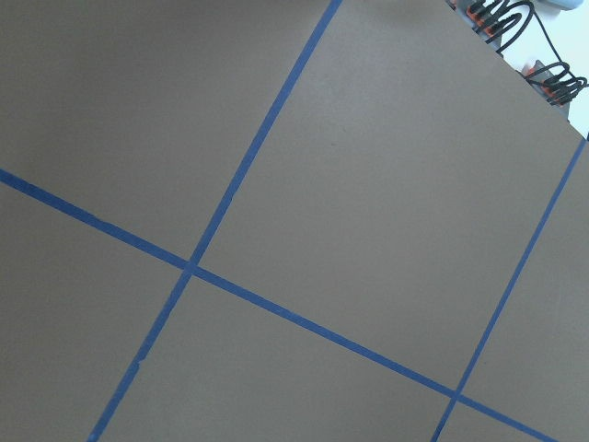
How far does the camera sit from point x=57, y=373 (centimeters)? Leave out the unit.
39.2
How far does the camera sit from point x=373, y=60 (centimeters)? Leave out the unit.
47.3
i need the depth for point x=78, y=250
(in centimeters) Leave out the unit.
38.9
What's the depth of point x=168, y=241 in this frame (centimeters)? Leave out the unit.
41.6
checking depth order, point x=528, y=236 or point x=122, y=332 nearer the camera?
point x=122, y=332
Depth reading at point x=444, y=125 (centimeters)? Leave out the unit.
51.5
